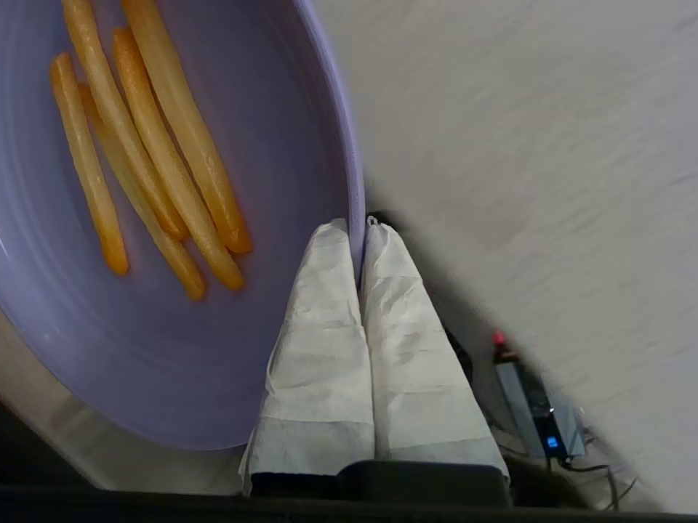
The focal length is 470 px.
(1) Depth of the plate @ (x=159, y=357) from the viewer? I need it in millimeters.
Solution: Its depth is about 191 millimeters.
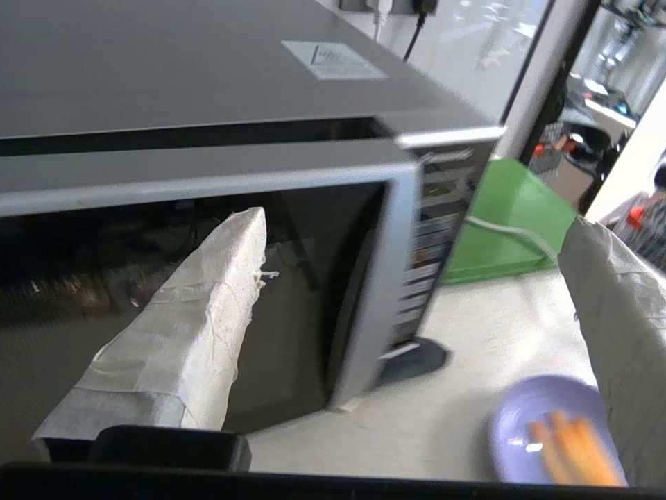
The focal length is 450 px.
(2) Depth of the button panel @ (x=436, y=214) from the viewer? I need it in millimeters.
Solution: Its depth is about 337 millimeters.
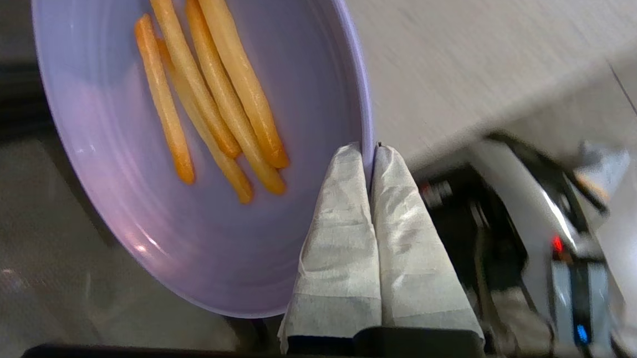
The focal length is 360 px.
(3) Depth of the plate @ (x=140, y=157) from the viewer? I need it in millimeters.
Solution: Its depth is about 210 millimeters.
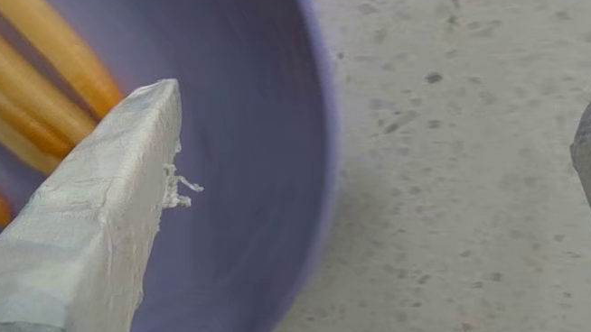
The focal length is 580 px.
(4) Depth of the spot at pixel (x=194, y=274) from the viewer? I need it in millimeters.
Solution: Its depth is about 182 millimeters.
